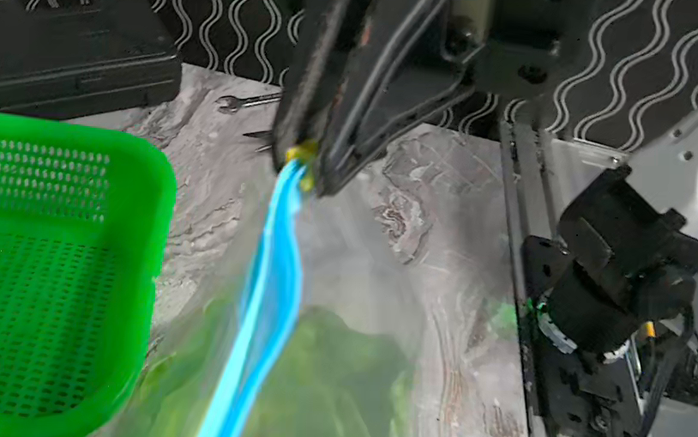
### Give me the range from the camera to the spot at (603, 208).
around 481 millimeters

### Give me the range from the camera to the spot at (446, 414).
around 496 millimeters

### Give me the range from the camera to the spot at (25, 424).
around 309 millimeters

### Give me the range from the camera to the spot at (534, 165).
around 751 millimeters

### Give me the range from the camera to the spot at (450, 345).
around 546 millimeters

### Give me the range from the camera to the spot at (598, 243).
around 488 millimeters

